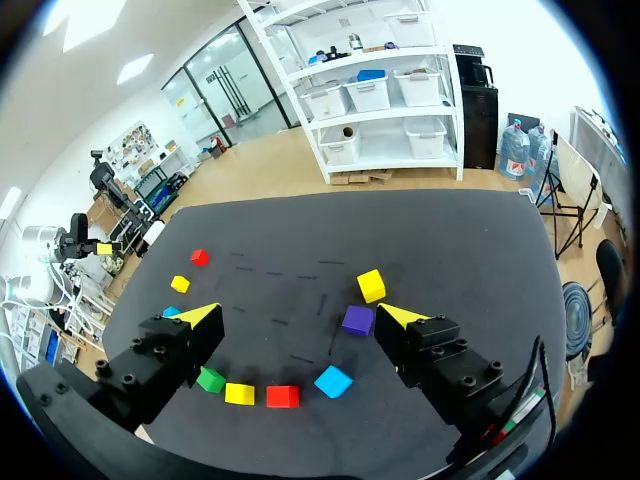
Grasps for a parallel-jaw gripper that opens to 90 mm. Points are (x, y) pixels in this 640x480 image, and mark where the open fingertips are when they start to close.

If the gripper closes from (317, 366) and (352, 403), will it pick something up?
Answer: Yes

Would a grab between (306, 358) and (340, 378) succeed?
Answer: No

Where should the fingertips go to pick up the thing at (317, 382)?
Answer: [[321, 370], [352, 394]]

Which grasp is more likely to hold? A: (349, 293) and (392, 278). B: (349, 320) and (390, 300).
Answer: A

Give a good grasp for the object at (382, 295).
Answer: [[355, 296], [389, 283]]

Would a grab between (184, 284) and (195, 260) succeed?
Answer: No

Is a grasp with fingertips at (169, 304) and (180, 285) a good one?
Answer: No

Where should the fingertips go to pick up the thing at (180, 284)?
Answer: [[176, 295], [189, 276]]

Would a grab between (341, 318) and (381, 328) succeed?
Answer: Yes

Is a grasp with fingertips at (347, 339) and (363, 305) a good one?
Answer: Yes

